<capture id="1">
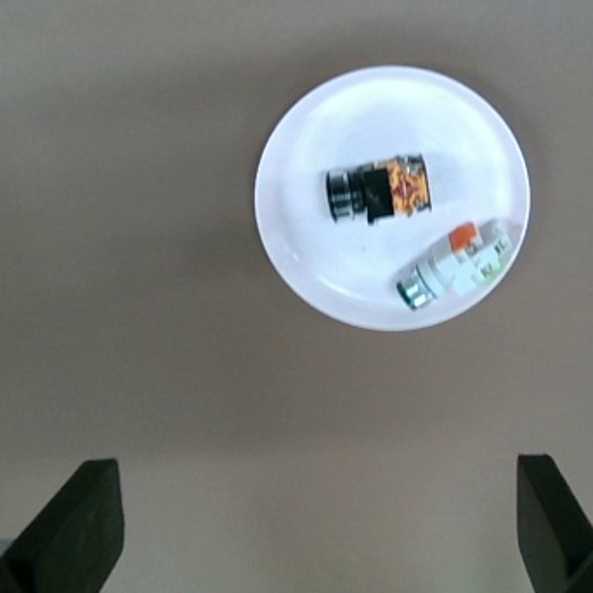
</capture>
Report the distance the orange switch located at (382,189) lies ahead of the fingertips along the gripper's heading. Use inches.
11.0 inches
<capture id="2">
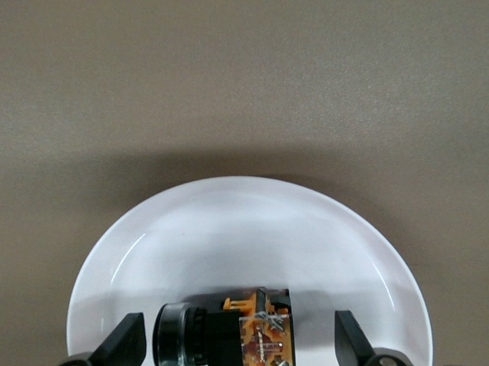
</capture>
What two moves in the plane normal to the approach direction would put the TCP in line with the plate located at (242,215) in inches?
Right 0.1 inches / up 2.1 inches
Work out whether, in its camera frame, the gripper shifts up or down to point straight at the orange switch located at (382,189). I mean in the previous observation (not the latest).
Up
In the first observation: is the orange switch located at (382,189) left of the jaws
Nope
